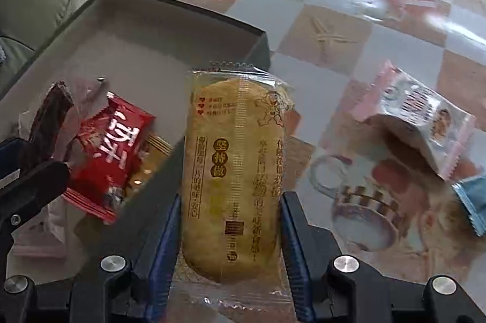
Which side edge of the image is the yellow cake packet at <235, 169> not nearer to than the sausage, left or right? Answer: left
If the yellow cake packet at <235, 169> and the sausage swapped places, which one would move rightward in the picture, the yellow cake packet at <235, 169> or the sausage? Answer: the sausage
